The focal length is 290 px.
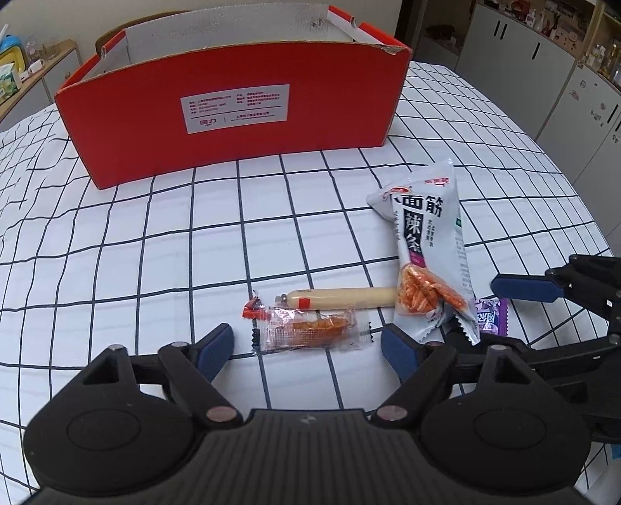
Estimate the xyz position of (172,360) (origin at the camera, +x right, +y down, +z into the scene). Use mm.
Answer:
(-44, 33, 84)

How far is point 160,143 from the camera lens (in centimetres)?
19.7

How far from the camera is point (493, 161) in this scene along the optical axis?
28.4cm

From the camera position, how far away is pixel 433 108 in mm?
335

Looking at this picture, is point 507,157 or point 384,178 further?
point 507,157

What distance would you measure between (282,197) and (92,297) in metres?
0.161

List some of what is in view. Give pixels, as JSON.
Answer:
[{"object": "clear snack packet", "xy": [310, 330]}]

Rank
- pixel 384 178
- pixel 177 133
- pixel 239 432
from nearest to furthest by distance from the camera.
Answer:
pixel 239 432 → pixel 177 133 → pixel 384 178

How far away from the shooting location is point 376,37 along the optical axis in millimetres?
206

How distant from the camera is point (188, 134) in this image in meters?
0.200

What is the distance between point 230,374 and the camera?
0.484 feet

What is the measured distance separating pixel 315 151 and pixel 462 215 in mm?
144

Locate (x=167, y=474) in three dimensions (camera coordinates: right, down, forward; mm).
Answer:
(-26, 41, 39)

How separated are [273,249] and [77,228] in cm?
17.4

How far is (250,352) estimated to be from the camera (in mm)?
155

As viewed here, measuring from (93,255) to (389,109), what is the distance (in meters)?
0.272

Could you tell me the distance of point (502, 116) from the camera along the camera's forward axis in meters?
0.372

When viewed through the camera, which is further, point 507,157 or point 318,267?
point 507,157
